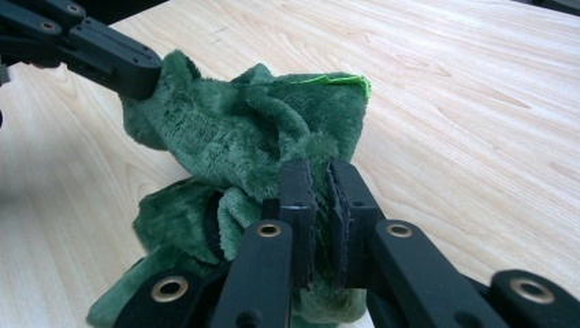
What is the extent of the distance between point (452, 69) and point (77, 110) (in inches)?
15.45

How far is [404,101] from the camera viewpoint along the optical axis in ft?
0.90

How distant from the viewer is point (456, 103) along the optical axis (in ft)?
0.88

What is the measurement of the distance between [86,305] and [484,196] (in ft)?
0.90

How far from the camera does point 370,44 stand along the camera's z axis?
340 millimetres

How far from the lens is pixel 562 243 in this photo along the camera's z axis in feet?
0.60

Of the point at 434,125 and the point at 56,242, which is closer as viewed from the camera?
the point at 56,242

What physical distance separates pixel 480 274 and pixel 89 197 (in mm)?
286

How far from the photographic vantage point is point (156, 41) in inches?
15.35

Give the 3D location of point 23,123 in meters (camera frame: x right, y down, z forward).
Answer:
(-0.277, -0.042, 0.308)

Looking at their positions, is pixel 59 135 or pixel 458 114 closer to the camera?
pixel 458 114

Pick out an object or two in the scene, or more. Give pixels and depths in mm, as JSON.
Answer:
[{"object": "plush", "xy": [246, 129], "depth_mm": 139}]

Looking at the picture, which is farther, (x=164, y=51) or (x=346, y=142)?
(x=164, y=51)

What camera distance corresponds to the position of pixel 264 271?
0.187 ft

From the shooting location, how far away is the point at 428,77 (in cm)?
29.3

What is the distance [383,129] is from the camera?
256 mm

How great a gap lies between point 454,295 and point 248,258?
0.04 metres

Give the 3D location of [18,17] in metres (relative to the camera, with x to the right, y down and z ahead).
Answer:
(-0.116, -0.063, 0.127)
